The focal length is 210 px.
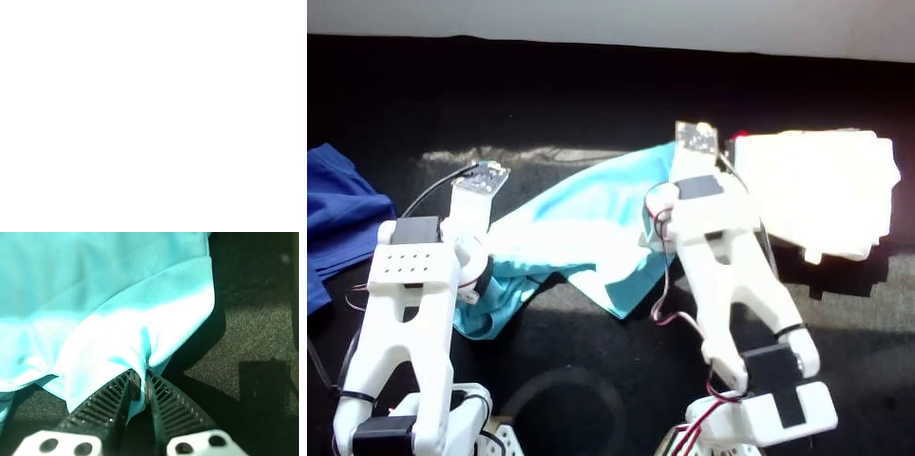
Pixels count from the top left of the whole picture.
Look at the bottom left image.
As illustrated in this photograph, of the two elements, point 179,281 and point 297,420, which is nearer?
point 179,281

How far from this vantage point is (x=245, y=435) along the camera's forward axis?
180 mm

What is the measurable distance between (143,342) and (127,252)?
0.198 ft

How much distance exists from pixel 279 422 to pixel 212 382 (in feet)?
0.211

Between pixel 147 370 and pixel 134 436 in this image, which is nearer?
pixel 147 370

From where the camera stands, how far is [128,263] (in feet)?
0.463

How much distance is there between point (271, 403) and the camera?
0.170 m

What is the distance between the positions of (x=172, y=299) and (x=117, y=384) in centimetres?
6.3

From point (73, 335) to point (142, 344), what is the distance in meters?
0.053

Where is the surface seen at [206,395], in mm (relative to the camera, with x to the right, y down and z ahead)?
(50, 45, 176)

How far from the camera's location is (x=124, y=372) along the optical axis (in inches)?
5.05

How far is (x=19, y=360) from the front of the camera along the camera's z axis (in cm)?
15.8

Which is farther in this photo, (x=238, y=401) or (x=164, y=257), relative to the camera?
(x=238, y=401)

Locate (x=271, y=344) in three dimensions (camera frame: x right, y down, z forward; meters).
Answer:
(0.092, 0.002, 0.157)

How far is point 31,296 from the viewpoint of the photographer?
0.154 meters

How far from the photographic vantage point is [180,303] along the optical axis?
134mm

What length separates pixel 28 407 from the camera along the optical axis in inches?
7.70

